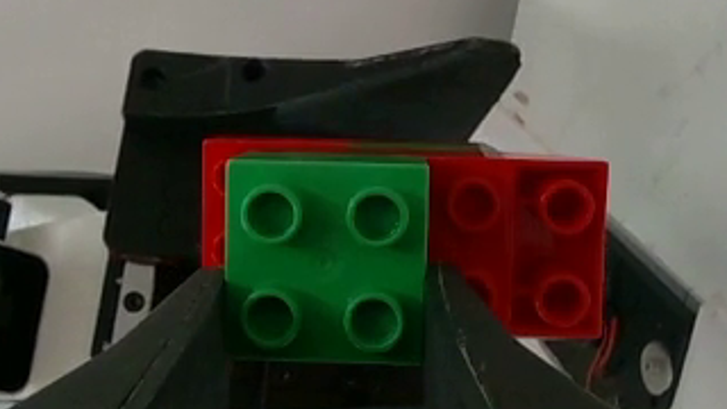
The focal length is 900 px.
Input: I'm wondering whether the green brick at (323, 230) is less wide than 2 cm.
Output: nope
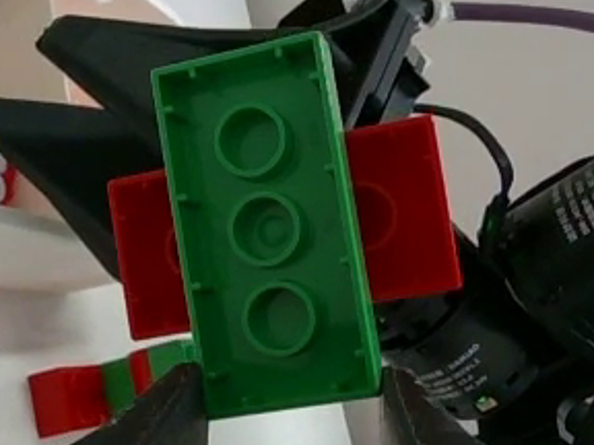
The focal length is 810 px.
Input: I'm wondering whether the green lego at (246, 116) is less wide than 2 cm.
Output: nope
